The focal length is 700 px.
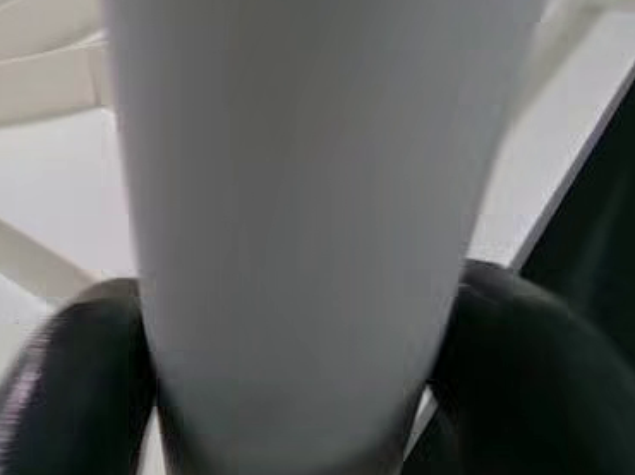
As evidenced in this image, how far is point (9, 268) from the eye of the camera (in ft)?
0.665

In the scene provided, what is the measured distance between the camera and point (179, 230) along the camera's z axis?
0.061 m

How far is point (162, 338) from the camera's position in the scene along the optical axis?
70 mm

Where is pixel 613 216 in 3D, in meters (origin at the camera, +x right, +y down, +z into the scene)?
(0.114, -0.008, 0.283)

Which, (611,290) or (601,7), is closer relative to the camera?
(611,290)

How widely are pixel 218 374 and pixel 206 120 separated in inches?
1.04

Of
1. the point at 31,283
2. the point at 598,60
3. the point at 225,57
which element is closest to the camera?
the point at 225,57

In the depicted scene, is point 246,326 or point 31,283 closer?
point 246,326

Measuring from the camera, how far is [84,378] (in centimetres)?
6.3

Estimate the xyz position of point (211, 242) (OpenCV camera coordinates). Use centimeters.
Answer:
(-0.9, 0.0, 6.0)

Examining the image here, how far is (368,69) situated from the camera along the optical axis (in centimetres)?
5.2

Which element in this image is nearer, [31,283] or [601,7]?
[31,283]

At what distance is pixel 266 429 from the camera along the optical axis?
0.234 feet

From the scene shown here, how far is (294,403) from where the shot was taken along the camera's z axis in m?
0.069

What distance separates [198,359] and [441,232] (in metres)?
0.026

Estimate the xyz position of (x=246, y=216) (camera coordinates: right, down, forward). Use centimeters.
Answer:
(-0.6, -0.2, 5.7)

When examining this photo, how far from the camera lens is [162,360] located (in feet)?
0.236

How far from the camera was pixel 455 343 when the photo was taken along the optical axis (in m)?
0.079

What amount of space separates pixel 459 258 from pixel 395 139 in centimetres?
1.9

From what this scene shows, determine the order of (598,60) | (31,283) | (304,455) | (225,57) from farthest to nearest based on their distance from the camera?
(598,60) → (31,283) → (304,455) → (225,57)

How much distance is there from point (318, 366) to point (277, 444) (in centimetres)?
1.2

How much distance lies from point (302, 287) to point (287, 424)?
0.018 meters
